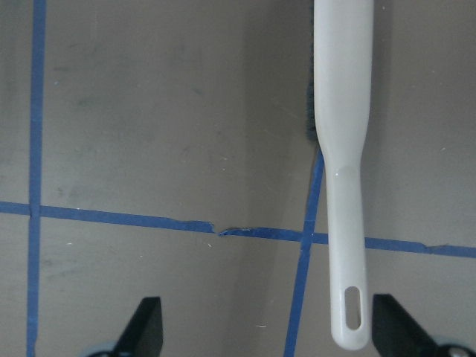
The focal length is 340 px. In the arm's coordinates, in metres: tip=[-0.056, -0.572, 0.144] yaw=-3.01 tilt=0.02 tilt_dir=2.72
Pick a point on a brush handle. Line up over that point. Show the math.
Brush handle: at (343, 21)
Where the gripper would land: (250, 227)
Gap right in the picture ≈ 0.062 m
Gap up in the picture ≈ 0.153 m
Picture right, in the arm's axes = (cos(yaw), sin(yaw)) = (cos(-3.01), sin(-3.01)) = (-0.991, -0.131)
Picture up, in the arm's axes = (-sin(yaw), cos(yaw)) = (0.131, -0.991)
Move = gap right × picture right + gap up × picture up = 0.062 × (-0.991, -0.131) + 0.153 × (0.131, -0.991) = (-0.041, -0.160) m
New position = tip + move = (-0.056, -0.572) + (-0.041, -0.160) = (-0.097, -0.732) m
Length of the move = √((-0.041)² + (-0.160)²) = 0.165 m
Lined up to begin with (within 0.02 m)? 0.165 ≥ 0.02, so no
